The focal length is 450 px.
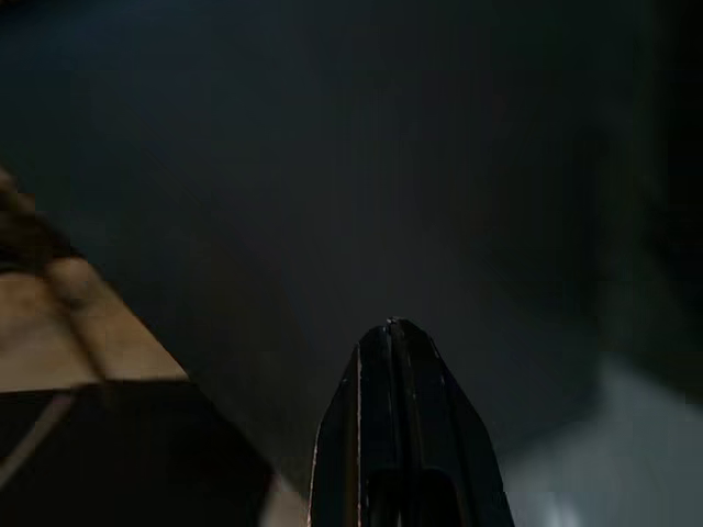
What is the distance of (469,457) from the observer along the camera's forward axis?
0.237 ft

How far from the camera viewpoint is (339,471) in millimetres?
68

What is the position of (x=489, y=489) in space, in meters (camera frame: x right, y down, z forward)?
(0.022, 0.036, 0.068)

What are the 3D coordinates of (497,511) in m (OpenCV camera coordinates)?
(0.022, 0.038, 0.065)

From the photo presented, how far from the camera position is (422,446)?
0.235 feet

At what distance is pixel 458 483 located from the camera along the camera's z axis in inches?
2.63

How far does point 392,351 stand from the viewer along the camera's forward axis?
0.09 meters

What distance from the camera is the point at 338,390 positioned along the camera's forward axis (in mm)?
82

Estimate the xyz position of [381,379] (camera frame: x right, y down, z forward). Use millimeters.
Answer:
(6, 24, 83)

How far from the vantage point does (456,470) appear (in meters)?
0.07

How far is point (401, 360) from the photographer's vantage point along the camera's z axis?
87 mm

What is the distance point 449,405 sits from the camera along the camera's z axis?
80mm
